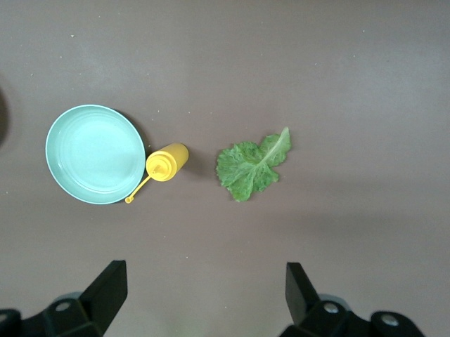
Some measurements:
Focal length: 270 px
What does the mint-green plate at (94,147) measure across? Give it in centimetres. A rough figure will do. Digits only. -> 20
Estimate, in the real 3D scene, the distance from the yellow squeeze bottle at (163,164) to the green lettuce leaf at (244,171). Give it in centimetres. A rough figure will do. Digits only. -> 19
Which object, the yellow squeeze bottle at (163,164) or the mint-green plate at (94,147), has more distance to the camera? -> mint-green plate
